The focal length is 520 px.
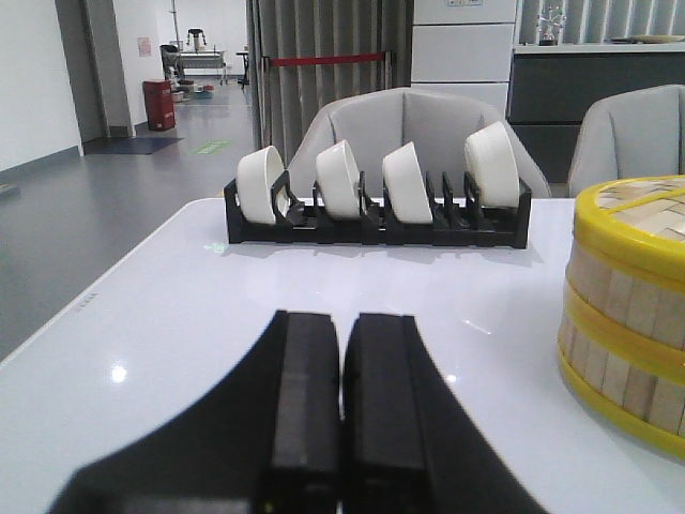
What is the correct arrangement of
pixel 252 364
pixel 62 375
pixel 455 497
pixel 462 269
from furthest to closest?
pixel 462 269, pixel 62 375, pixel 252 364, pixel 455 497

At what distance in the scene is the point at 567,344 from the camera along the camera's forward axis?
1.386 ft

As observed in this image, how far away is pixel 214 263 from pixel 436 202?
1.142 feet

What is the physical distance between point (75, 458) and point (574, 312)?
14.80 inches

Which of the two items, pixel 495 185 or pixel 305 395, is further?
pixel 495 185

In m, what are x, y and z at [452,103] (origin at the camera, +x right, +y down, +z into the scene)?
(0.210, -0.251, 1.018)

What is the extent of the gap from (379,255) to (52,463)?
0.423 metres

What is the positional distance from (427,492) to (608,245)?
0.337m

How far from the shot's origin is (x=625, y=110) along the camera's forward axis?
1.023 m

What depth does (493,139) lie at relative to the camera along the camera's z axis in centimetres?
67.5

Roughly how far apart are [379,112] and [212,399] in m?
0.999

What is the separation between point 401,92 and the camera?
1.059m

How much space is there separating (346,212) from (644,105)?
69.8 centimetres

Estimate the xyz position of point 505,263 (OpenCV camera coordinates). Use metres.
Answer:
(0.200, 0.038, 0.648)

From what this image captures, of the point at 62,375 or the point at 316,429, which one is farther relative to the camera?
the point at 62,375

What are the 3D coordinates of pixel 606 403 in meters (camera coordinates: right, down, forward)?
(0.188, 0.122, 0.379)

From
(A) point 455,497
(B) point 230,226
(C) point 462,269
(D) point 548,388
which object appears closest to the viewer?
(A) point 455,497

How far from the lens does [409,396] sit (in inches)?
3.42

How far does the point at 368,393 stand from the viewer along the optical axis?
0.087 meters

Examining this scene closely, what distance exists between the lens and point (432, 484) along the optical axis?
69mm

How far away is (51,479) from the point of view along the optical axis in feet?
1.126

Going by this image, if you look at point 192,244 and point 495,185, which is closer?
point 495,185

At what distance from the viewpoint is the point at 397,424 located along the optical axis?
8.0 centimetres
